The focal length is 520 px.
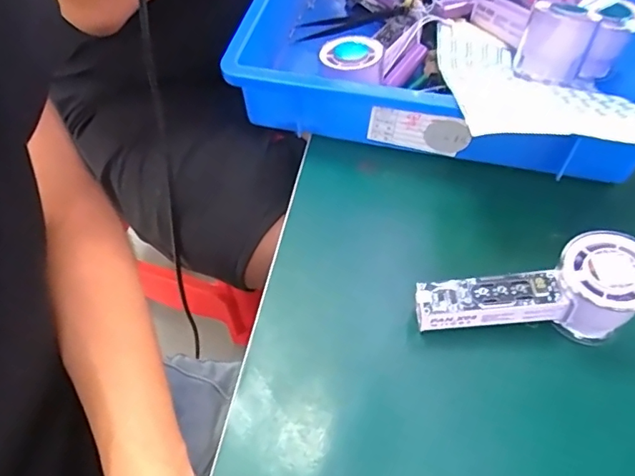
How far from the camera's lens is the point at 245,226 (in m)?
0.531

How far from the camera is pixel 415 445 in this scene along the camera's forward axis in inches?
16.98

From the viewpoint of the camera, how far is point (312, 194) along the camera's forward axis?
0.485 meters

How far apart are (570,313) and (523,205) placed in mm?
126

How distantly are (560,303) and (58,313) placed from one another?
1.054 ft

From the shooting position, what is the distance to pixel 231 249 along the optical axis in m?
0.546

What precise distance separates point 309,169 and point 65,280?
241 mm

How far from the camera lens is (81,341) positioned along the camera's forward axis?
315 mm

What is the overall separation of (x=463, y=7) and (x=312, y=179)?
10.66 inches

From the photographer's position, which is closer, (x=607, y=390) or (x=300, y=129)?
(x=607, y=390)

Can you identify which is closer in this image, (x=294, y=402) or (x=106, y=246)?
(x=106, y=246)

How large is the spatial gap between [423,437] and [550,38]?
36.4cm

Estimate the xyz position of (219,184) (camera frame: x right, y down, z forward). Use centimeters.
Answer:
(-10.3, -5.6, 54.2)

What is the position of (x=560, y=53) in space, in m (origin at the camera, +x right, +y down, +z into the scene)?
(0.219, -0.166, 0.485)

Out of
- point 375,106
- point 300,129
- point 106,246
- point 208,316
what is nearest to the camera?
point 106,246

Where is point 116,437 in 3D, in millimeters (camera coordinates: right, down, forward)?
(-115, 114, 292)

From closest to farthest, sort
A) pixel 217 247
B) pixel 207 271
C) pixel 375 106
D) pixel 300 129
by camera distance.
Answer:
1. pixel 375 106
2. pixel 300 129
3. pixel 217 247
4. pixel 207 271

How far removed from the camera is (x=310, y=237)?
1.619 ft

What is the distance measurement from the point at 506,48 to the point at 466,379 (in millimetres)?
342

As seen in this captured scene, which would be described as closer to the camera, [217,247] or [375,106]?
[375,106]

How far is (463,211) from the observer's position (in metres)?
0.453

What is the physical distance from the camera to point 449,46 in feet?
1.736

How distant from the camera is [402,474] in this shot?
42.6 centimetres
